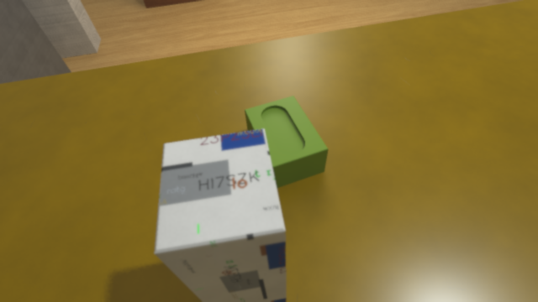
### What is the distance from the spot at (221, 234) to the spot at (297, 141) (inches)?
6.0

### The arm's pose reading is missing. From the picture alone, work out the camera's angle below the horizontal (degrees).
51

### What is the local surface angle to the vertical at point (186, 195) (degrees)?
90

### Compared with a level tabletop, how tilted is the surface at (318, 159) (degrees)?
90

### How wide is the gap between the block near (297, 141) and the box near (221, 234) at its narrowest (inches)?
1.7

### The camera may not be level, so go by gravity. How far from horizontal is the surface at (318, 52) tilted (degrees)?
0

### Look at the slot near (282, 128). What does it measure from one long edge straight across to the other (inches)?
0.9

